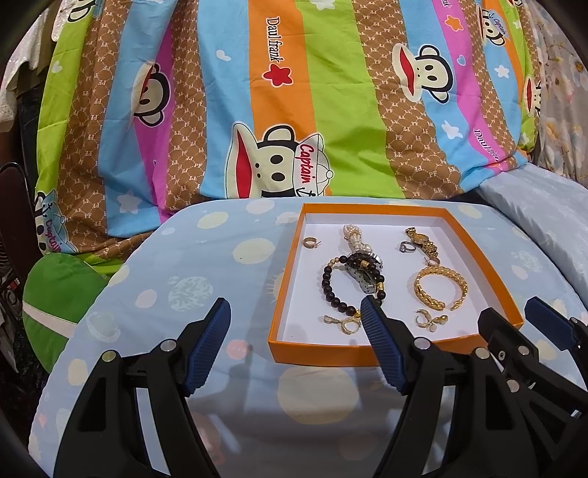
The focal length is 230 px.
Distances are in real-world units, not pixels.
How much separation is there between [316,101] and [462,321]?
46.2 cm

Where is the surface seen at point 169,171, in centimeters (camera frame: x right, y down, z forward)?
(-29.1, -15.8, 45.7)

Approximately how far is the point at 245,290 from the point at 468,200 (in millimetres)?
470

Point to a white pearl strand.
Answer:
(351, 237)

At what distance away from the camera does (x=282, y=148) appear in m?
0.42

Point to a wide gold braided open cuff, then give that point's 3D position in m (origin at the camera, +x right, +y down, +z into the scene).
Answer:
(439, 289), at (0.145, 0.050, 0.188)

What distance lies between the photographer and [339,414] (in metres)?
0.11

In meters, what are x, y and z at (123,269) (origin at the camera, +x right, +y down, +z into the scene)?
(-0.238, 0.043, 0.250)

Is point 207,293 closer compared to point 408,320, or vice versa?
point 408,320

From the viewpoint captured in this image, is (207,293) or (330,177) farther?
(330,177)

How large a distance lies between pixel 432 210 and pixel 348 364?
241mm

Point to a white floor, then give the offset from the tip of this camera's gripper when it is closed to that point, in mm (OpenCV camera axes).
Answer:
(399, 328), offset (44, 3, -48)

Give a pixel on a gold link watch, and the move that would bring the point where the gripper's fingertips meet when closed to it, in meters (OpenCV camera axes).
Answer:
[421,239], offset (0.157, -0.034, 0.118)

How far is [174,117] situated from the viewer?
452 millimetres

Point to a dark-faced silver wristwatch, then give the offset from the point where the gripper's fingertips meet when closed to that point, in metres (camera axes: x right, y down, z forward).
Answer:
(364, 274), offset (0.067, -0.001, 0.075)

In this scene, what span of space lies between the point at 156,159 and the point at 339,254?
0.49m

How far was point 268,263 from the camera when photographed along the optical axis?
0.808ft

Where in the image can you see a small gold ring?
(311, 243)

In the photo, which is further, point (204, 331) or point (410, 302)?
point (410, 302)

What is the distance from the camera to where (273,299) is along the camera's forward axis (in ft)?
0.66

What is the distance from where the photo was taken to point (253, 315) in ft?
0.62

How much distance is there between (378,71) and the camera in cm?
41.0

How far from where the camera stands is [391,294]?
0.635 ft
